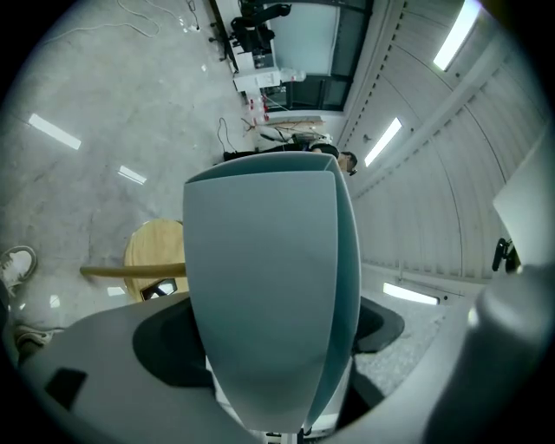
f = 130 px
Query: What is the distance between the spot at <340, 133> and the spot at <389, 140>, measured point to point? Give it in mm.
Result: ~2526 mm
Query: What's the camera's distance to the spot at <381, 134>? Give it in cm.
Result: ~208 cm
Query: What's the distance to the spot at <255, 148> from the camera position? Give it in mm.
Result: ~3276 mm
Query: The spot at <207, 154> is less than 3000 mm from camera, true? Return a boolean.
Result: true
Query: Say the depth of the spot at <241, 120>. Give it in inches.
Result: ~90 in
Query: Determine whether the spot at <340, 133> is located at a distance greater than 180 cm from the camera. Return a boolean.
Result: true
